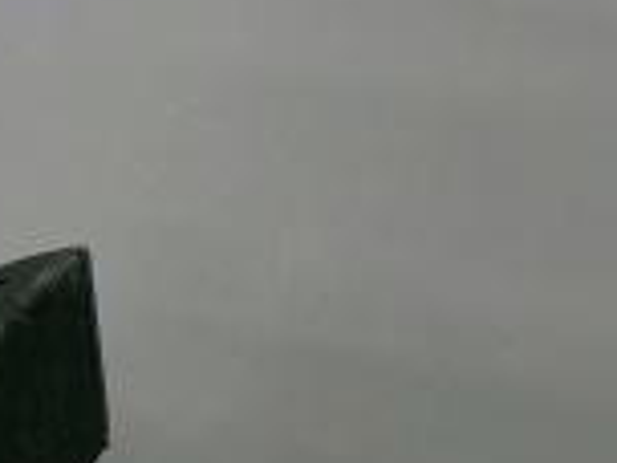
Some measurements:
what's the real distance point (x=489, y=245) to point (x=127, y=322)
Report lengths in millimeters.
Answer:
approx. 51 millimeters
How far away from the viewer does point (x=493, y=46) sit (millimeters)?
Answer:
approx. 140 millimeters
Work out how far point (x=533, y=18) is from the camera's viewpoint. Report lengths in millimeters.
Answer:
approx. 141 millimeters
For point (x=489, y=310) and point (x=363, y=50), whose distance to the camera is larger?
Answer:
point (x=363, y=50)
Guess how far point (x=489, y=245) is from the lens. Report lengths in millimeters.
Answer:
approx. 122 millimeters
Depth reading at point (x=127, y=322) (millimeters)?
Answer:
approx. 125 millimeters
